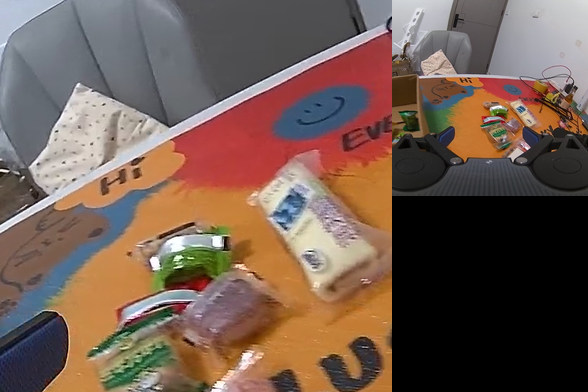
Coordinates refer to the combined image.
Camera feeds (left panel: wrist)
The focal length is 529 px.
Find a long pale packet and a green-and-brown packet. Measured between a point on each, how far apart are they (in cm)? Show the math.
Long pale packet: pixel (320, 230), depth ≈ 30.3 cm
Green-and-brown packet: pixel (148, 371), depth ≈ 27.9 cm
Offset in the image plane ≈ 12.5 cm
Depth offset = 30.3 - 27.9 = 2.4 cm
Distance = √(offset in the image plane² + depth offset²) = √(12.5² + 2.4²) = 12.7 cm
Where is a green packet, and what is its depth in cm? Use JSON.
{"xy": [193, 261], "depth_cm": 34.5}
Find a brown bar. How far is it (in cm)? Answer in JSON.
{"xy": [232, 311], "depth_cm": 28.9}
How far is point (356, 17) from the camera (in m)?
2.040
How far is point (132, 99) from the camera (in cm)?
114.0
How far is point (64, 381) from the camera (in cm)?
33.6
